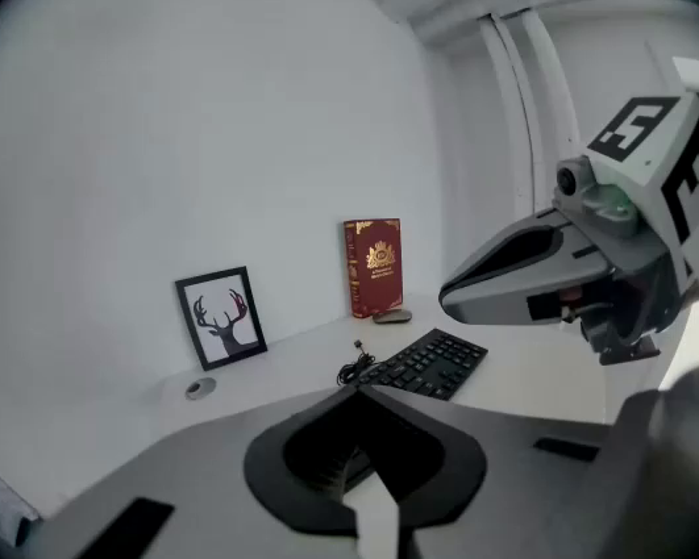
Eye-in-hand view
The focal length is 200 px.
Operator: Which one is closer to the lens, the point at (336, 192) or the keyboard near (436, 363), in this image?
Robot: the keyboard near (436, 363)
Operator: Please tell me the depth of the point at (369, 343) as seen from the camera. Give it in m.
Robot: about 0.421 meters
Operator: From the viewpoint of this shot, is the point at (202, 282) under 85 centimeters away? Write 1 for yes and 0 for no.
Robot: 1
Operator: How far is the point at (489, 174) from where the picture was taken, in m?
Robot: about 0.789 meters
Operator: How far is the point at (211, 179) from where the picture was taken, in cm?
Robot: about 33.4 centimeters
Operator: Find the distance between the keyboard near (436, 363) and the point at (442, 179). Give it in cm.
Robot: about 76.8 centimeters
